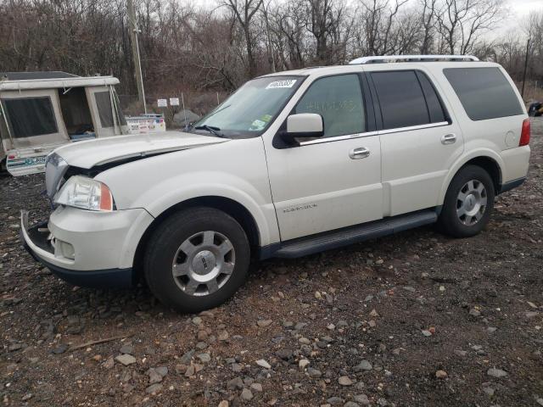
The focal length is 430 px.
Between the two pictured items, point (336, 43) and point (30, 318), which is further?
point (336, 43)

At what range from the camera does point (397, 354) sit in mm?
2816

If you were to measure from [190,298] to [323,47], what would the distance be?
123ft

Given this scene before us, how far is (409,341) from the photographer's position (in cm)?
295

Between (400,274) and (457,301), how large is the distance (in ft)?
2.07

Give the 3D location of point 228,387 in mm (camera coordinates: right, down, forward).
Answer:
(-254, 1093, 2566)

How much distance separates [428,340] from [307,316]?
87 cm

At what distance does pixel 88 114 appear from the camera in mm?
11695

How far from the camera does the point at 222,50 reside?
33719 millimetres

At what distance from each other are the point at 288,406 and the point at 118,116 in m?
11.1

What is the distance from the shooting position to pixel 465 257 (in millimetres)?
4277

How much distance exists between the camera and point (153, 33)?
40000 mm

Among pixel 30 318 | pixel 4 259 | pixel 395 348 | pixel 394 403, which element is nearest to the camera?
pixel 394 403

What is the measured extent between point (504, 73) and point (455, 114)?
1083 mm

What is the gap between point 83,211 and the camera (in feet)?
9.78

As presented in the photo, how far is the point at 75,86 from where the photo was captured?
10.9m

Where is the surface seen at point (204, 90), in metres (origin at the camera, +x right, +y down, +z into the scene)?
(-4.99, -8.49, 32.47)

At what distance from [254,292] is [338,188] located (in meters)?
1.15

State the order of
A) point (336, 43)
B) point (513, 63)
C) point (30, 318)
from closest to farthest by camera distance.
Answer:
point (30, 318), point (336, 43), point (513, 63)

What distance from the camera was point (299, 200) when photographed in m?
3.60

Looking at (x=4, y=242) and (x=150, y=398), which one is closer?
(x=150, y=398)

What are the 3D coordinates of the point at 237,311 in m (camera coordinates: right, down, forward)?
(-0.26, 0.85, 3.41)
